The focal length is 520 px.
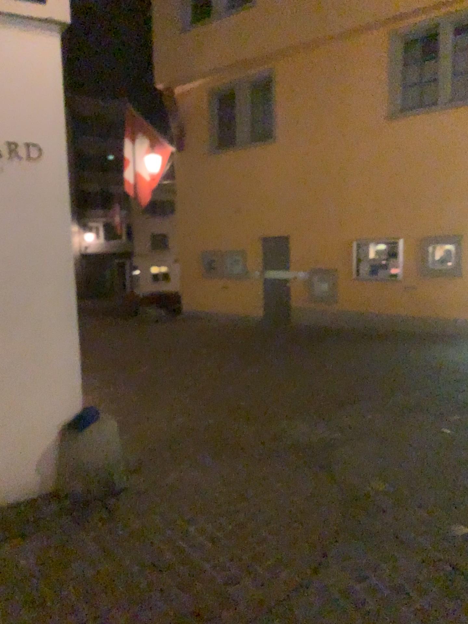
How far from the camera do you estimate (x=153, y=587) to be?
8.27 feet

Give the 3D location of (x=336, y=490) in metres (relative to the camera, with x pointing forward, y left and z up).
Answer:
(3.53, -0.70, -1.24)

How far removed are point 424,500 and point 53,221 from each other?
2.98 meters

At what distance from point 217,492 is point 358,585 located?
120 centimetres

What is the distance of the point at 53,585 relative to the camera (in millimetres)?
2547

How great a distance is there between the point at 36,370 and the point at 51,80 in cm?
185

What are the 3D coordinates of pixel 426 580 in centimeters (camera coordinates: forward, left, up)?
(254, -94, -133)

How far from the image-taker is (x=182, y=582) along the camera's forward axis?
2555mm

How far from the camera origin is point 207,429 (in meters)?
4.57

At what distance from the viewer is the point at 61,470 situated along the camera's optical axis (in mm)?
3529

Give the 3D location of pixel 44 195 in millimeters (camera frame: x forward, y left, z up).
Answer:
(3359, 1212, 706)

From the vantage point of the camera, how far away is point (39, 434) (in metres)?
3.48

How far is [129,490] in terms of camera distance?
346cm

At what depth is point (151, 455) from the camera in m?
4.00

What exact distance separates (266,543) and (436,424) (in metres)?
2.35

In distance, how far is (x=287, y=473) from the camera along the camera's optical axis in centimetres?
378

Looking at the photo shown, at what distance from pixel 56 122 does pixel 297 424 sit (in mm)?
3114
